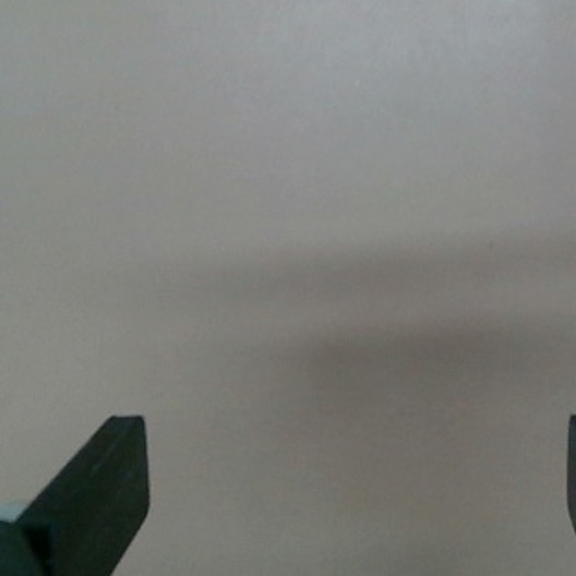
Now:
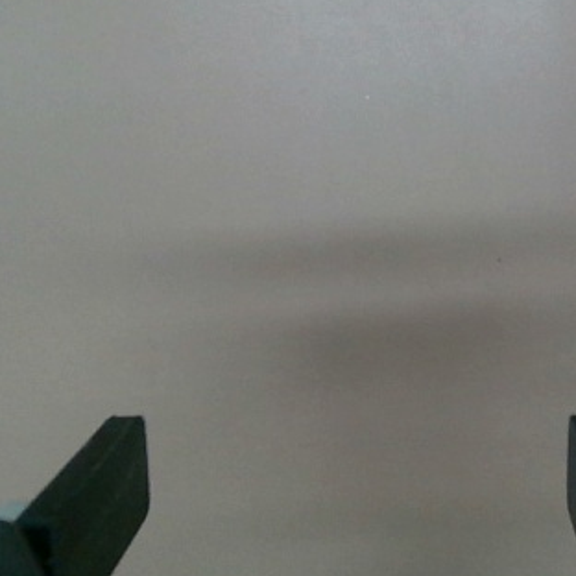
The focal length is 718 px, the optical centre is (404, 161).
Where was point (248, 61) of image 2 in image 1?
[237, 48]
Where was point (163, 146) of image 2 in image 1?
[153, 134]
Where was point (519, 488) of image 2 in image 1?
[515, 477]
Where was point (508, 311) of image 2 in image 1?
[501, 297]
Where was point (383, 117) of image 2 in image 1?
[373, 102]
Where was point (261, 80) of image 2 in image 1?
[250, 67]
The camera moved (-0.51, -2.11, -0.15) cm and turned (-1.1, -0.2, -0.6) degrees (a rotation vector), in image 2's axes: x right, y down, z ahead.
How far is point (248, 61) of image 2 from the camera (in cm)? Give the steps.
Match in image 1: (237, 48)
Lens distortion: small
Corrected for the turn = (237, 48) rotated by (1.1, 0.2, 0.6) degrees = (240, 32)
Parallax in y = 32 - 61 = -29 px
Pixels from centre = 32 - 161 = -129 px
Depth = (focal length * move down - pixels from centre * move ahead) / parallax = (718 * (-2.11) - (-129) * (-0.15)) / (-29) = (-1514.98 - 19.35) / (-29) = -1534.33 / (-29) = 52.9 cm
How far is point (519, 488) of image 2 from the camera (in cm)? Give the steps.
Match in image 1: (515, 477)
Lens distortion: small
Corrected for the turn = (515, 477) rotated by (1.1, 0.2, 0.6) degrees = (513, 462)
Parallax in y = 462 - 488 = -26 px
Pixels from centre = 462 - 161 = 301 px
Depth = (focal length * move down - pixels from centre * move ahead) / parallax = (718 * (-2.11) - 301 * (-0.15)) / (-26) = (-1514.98 - (-45.15)) / (-26) = -1469.83 / (-26) = 56.5 cm
